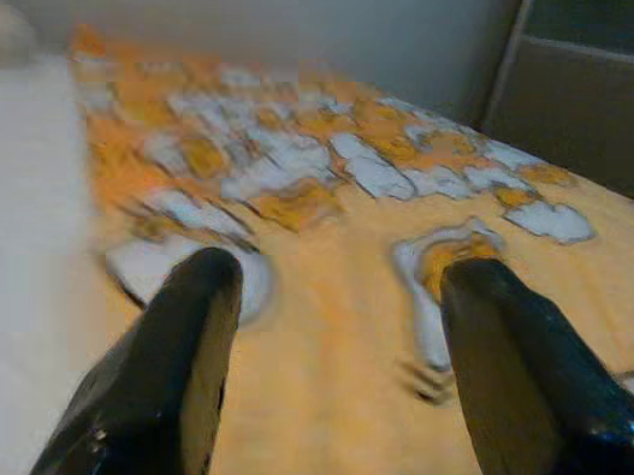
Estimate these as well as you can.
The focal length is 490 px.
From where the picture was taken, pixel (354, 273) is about 45.2 centimeters away.
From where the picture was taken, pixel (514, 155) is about 93.9 centimeters away.
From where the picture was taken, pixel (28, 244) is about 43.5 centimeters away.
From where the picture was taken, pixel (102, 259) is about 41.4 centimeters away.
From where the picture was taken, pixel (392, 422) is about 32.2 centimeters away.
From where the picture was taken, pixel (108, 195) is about 52.6 centimeters away.
